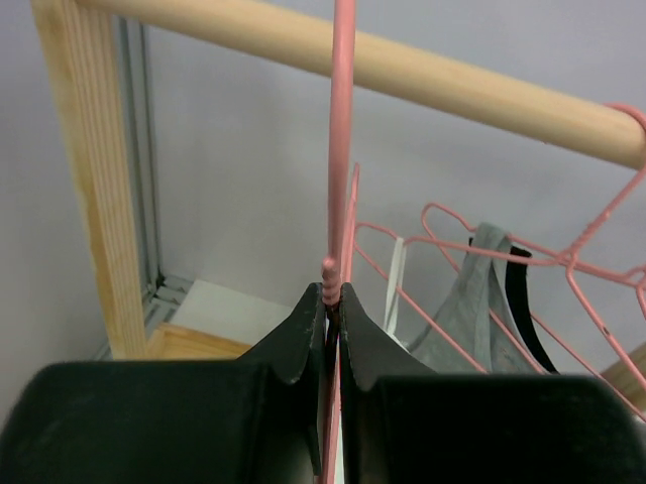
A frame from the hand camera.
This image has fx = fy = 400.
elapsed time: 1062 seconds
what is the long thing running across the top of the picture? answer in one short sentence it's a round wooden pole.
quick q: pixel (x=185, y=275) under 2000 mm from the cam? yes
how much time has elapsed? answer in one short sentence 1062 seconds have elapsed.
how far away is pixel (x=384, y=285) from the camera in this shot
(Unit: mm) 694 mm
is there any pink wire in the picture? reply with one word yes
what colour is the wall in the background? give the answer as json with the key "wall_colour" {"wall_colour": "white"}
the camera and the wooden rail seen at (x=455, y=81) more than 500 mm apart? no
